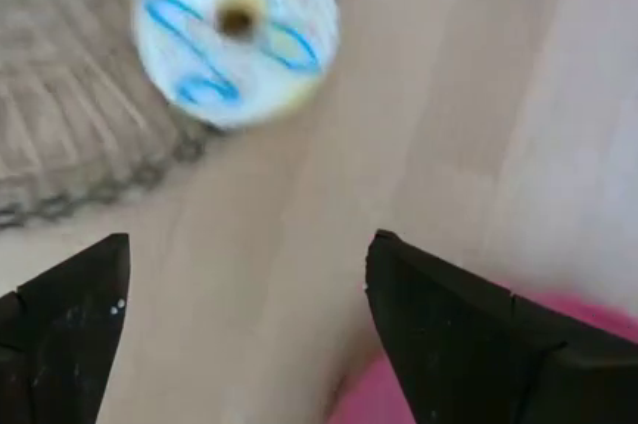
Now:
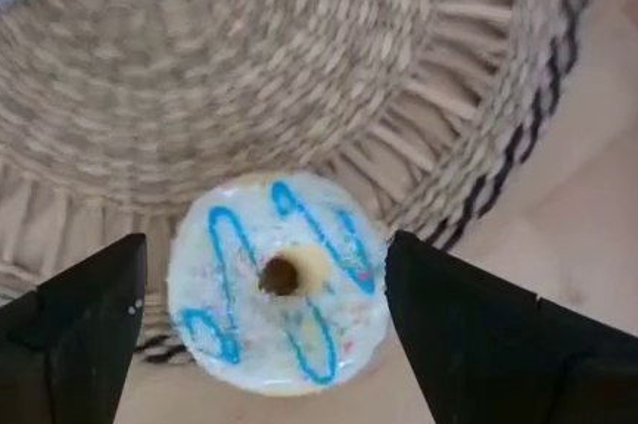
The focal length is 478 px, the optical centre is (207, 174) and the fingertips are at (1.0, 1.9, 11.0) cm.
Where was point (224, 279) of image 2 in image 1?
[190, 46]
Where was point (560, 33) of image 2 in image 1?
out of view
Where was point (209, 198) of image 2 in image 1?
out of view
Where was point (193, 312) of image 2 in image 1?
[183, 83]
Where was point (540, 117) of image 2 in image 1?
out of view
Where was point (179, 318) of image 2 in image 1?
[175, 95]
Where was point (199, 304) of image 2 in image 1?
[183, 73]
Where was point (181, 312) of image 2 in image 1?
[174, 88]
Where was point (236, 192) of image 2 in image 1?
out of view
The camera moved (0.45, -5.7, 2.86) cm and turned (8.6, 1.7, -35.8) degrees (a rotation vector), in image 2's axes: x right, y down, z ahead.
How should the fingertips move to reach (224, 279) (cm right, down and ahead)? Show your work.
In image 1: (190, 46)
Lens distortion: small
Without the rotation = (190, 46) rotated by (-8.6, -1.7, 35.8) degrees = (232, 126)
Shift in y = 126 − 279 = -153 px
Pixels from centre = 126 − 174 = -48 px
Depth = (focal length × move down − pixels from centre × move ahead) / shift = (478 × (-5.7) − (-48) × 2.86) / (-153) = (-2724.6 − (-137.28)) / (-153) = -2587.32 / (-153) = 16.9 cm
Right of the camera = (x − centre x) × depth / focal length = (224 − 207) × 16.9 / 478 = 0.6 cm
Down from the camera = (y − centre y) × depth / focal length = (279 − 174) × 16.9 / 478 = 3.7 cm
Offset = (right, down, depth) − fingertips = (0.6, 3.7, 16.9) − (1.0, 1.9, 11.0) = (-0.4, 1.8, 5.9) cm
Between the fingers? no
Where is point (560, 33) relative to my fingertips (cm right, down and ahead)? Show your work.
In image 1: out of view, so can't triangulate
Depth by eye ≈ 20.7 cm
Right of the camera ≈ 15.5 cm
Down from the camera ≈ -6.2 cm
Offset = (right, down, depth) − fingertips = (15.5, -6.2, 20.7) − (1.0, 1.9, 11.0) = (14.5, -8.1, 9.7) cm
Between the fingers? no
